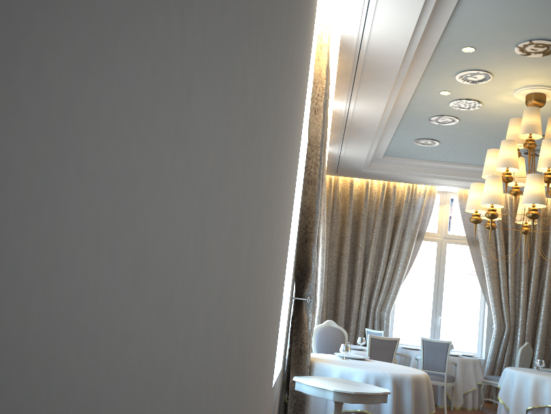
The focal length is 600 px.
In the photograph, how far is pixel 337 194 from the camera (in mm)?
12589

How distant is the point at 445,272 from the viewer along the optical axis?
18.8 metres

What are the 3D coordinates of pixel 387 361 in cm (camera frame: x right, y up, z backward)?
(148, -203, -805)

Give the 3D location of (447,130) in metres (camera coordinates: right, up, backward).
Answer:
(2.68, 1.20, -9.49)

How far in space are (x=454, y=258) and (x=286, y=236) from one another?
15.9 m

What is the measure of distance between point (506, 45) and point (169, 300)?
6.34 metres

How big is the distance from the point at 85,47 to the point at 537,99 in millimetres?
7791

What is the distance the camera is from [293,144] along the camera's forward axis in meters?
3.74

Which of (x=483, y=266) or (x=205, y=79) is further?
(x=483, y=266)

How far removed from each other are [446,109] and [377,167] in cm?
321

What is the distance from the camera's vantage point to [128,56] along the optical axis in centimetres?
63

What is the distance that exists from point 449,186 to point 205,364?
37.6 ft

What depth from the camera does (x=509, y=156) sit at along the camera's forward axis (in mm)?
7104

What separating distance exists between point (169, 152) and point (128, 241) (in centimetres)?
18

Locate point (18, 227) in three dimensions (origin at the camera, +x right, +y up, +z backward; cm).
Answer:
(-19, -1, -44)

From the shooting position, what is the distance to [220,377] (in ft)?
5.28

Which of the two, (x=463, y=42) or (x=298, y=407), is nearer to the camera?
(x=298, y=407)

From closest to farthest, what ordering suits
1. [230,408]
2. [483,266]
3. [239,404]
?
[230,408] → [239,404] → [483,266]

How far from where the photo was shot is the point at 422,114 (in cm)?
889

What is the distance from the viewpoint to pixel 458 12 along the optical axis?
583cm

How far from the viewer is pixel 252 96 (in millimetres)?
1628

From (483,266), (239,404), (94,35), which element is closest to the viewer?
(94,35)

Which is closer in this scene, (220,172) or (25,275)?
(25,275)
